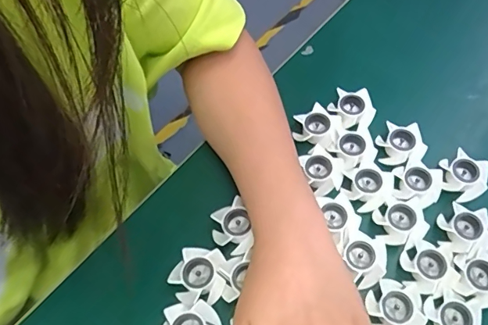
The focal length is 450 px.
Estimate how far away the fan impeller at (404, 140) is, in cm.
39.3
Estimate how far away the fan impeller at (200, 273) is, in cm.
33.1
